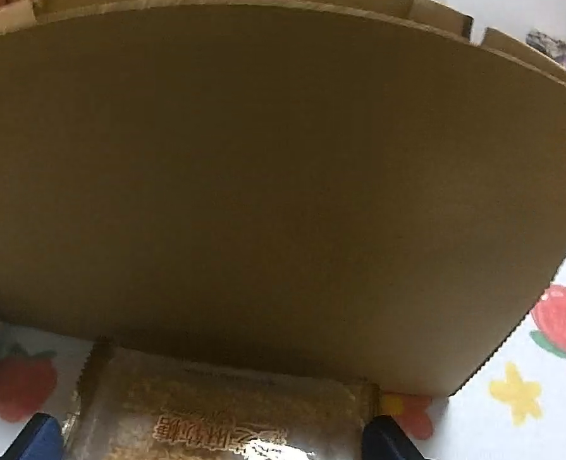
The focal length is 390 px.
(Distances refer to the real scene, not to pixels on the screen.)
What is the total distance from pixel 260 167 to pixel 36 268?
0.08 metres

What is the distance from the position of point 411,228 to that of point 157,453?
0.292ft

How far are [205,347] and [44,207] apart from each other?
2.75 inches

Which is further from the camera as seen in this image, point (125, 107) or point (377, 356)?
point (377, 356)

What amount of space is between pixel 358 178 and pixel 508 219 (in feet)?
0.12

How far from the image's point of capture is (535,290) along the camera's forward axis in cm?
9.1

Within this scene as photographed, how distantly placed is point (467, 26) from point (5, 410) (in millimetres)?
265

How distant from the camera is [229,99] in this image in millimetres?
68

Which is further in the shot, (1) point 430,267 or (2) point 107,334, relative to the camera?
(2) point 107,334

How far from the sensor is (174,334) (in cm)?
12.3

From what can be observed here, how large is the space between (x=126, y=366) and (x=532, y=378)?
0.18 metres

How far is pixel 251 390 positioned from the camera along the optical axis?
109 mm

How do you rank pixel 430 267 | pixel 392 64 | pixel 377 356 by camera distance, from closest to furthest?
1. pixel 392 64
2. pixel 430 267
3. pixel 377 356

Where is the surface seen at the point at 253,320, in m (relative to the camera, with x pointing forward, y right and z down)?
(0.112, -0.008, 0.027)

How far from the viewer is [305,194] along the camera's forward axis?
0.267ft

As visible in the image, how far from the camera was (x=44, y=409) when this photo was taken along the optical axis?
0.11 m

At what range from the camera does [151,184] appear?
0.08 metres

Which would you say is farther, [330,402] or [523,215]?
[330,402]

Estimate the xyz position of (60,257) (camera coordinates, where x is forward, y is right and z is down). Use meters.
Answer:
(0.102, -0.066, 0.006)

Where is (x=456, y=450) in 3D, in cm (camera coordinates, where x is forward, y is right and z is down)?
(12.1, 7.1, 7.8)

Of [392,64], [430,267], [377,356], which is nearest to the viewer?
[392,64]

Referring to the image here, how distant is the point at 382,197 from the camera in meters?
0.08

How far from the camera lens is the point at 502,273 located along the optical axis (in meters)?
0.09
